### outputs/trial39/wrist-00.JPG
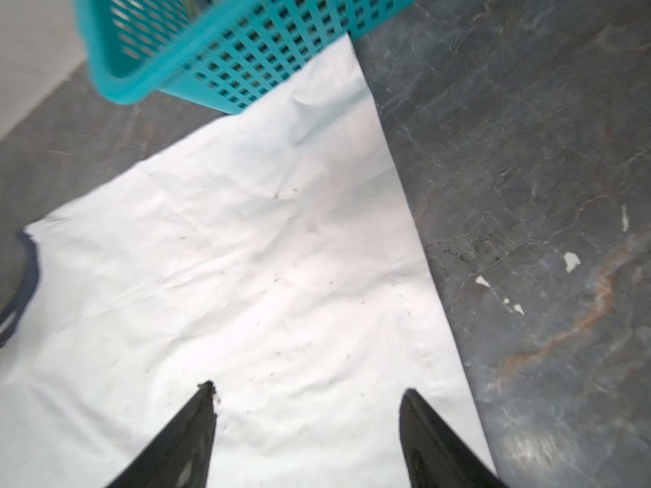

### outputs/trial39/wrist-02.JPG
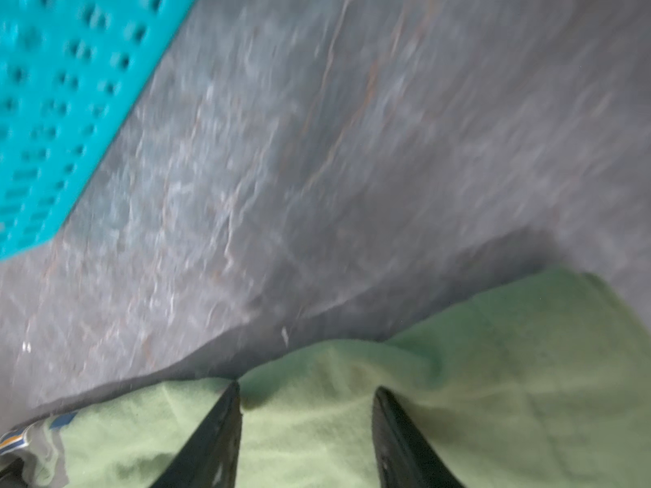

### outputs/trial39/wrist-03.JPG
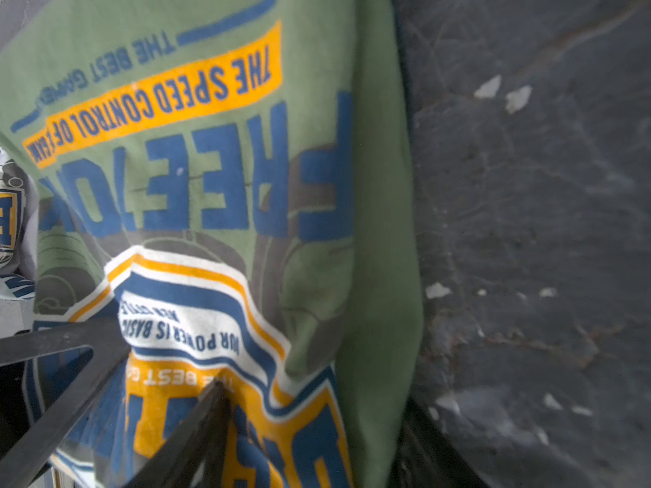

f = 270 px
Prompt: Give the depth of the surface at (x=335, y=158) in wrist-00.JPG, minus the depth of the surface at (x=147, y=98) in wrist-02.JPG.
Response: 107 millimeters

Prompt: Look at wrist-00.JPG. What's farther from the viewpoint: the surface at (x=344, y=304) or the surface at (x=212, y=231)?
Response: the surface at (x=212, y=231)

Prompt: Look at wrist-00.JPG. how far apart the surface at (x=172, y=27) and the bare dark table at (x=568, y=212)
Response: 314 millimeters

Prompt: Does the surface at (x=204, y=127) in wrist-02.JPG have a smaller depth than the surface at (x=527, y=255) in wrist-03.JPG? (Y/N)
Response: N

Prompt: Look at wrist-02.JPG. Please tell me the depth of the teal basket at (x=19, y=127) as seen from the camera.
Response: 79 millimeters

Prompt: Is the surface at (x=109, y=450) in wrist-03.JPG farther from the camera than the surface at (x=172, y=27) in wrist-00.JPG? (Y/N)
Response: N

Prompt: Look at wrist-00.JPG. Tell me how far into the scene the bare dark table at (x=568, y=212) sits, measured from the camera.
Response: 173 millimeters

